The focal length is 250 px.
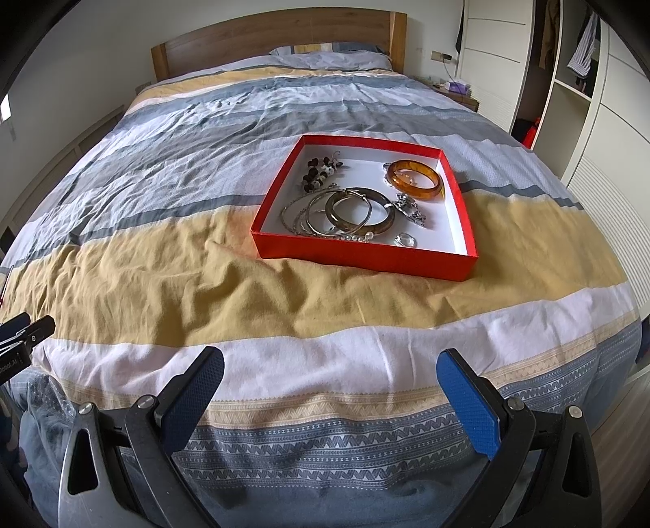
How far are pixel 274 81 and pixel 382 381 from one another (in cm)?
123.0

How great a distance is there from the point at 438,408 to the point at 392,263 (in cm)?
12.3

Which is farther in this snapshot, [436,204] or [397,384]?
[436,204]

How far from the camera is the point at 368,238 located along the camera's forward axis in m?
0.24

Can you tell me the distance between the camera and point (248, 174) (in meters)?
0.33

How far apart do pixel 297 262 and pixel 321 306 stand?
4.7cm

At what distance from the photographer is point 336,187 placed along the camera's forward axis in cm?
29.9

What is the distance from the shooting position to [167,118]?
0.64 meters

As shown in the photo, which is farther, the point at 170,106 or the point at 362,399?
the point at 170,106

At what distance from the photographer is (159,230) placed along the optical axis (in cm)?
25.8

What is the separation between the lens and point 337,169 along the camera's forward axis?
322mm

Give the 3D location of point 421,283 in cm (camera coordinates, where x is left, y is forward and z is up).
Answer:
(-8.1, 21.2, -0.6)

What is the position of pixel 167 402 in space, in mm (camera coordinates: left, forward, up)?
(52, 61, -40)

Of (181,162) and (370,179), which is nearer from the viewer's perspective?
(370,179)

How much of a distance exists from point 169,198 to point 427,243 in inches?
13.87

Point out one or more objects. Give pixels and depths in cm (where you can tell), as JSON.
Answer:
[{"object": "wooden headboard", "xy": [280, 41]}, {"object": "pillow", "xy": [313, 48]}, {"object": "dark bangle", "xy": [360, 211]}, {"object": "amber bangle", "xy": [414, 178]}, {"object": "red box", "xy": [358, 253], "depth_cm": 20.9}]

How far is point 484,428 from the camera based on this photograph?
5.8cm

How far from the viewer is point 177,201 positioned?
294 millimetres
